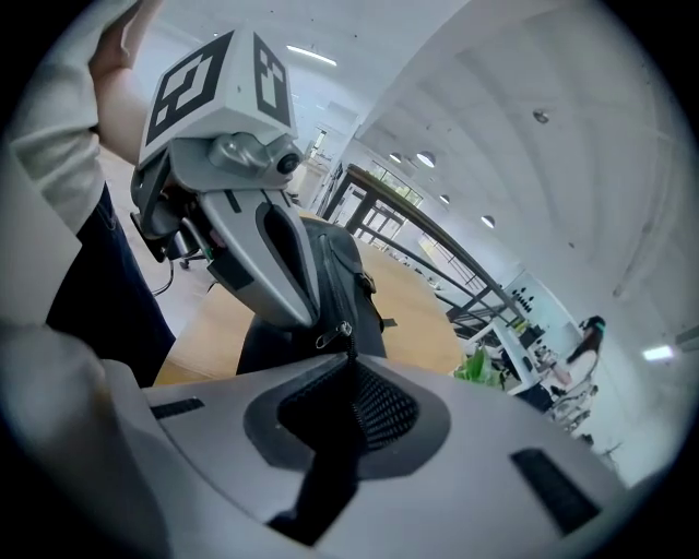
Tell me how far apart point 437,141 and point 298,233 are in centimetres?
582.4

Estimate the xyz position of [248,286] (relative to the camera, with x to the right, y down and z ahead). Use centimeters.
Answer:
(-5.7, 0.5, 8.3)

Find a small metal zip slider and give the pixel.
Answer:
(347, 328)

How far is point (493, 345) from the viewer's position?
2246 mm

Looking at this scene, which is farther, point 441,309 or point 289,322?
point 441,309

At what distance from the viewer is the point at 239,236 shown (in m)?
0.074

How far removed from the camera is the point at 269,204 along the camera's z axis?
0.343 feet

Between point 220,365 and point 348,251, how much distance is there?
23.9 centimetres

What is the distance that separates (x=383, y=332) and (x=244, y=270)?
371 millimetres

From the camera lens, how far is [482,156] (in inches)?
121.16

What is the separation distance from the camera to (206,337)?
179 mm

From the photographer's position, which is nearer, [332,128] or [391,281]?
[391,281]

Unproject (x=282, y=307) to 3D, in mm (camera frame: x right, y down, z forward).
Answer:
(-40, 18, 92)

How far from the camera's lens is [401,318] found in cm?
47.9

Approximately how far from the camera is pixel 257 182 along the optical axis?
9.2 cm

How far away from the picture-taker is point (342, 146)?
4243mm

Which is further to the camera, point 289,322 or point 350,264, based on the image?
point 350,264

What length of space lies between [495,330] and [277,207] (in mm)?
2180
